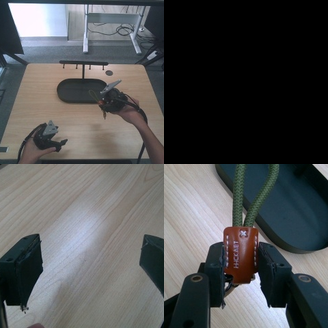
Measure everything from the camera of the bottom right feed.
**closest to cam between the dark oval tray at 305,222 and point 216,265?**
Point 216,265

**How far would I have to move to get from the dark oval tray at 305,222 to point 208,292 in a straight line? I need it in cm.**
~27.9 centimeters

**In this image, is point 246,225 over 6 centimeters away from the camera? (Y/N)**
Y

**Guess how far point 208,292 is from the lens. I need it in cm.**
~6.1 centimeters

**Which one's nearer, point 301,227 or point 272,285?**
Point 272,285

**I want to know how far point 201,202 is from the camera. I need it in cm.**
~26.9 centimeters

